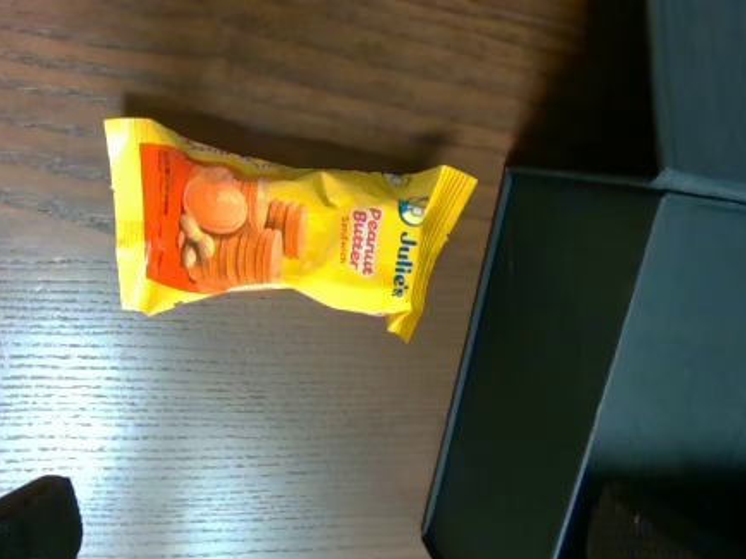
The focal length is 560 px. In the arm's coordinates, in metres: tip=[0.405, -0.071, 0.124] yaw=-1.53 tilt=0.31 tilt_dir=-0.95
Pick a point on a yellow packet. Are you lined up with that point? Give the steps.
Yellow packet: at (236, 222)
Spot straight below the gripper: (240, 300)
Gap right in the image ≈ -0.004 m
Gap up in the image ≈ 0.035 m
Image right, in the arm's axes = (cos(yaw), sin(yaw)) = (cos(-1.53), sin(-1.53)) = (0.041, -0.999)
Image up, in the arm's axes = (-sin(yaw), cos(yaw)) = (0.999, 0.041)
Move = gap right * image right + gap up * image up = -0.004 * (0.041, -0.999) + 0.035 * (0.999, 0.041) = (0.035, 0.005) m
Goal = tip + move = (0.405, -0.071) + (0.035, 0.005) = (0.440, -0.066) m
Length of the move = sqrt(0.035^2 + 0.005^2) = 0.035 m
Lined up (within 0.02 m)? 0.035 >= 0.02, so no
